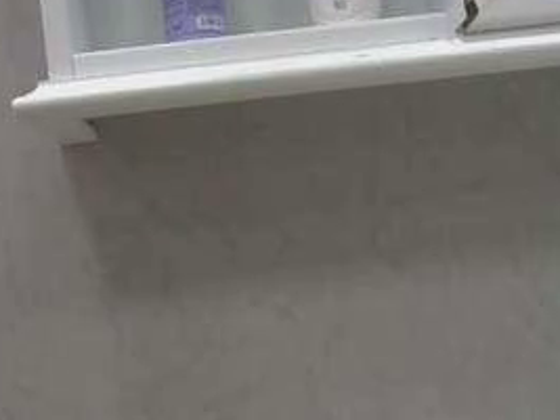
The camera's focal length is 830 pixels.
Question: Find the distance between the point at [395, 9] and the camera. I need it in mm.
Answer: ~674 mm

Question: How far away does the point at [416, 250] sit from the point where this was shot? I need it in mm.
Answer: ~662 mm

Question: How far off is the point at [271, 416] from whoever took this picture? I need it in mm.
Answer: ~650 mm

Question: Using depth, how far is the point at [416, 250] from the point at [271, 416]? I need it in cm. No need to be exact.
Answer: ~18 cm

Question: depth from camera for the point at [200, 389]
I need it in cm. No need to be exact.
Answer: ~65 cm

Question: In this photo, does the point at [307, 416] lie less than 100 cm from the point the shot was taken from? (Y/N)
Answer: Y

